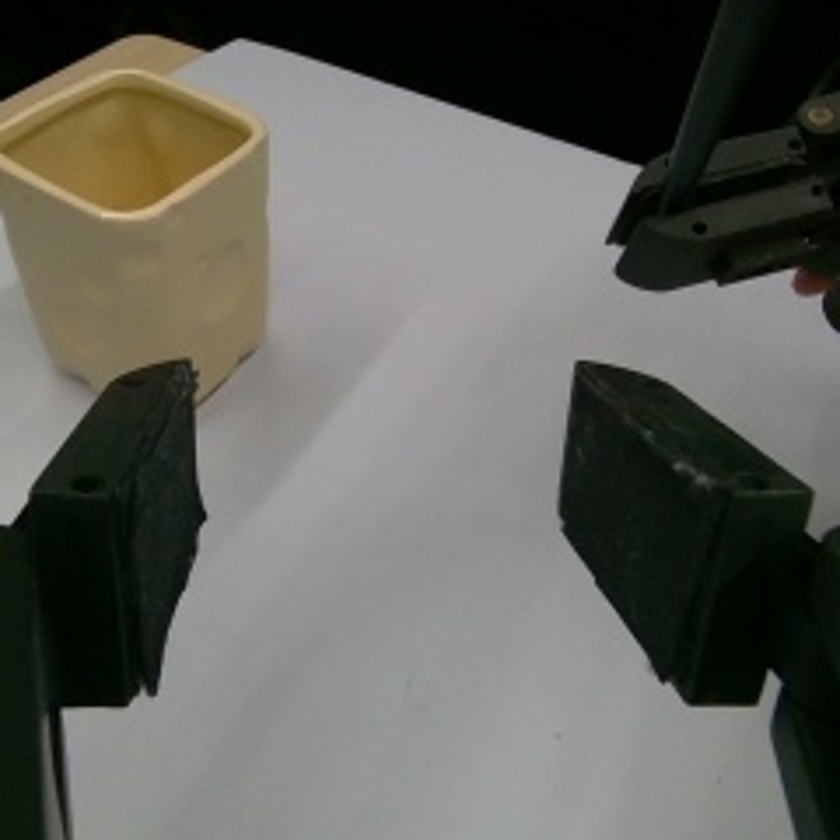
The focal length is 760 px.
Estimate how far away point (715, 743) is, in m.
0.25
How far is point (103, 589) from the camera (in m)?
0.08
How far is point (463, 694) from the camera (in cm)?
26.0
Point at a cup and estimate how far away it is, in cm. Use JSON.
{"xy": [127, 169], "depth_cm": 32.4}
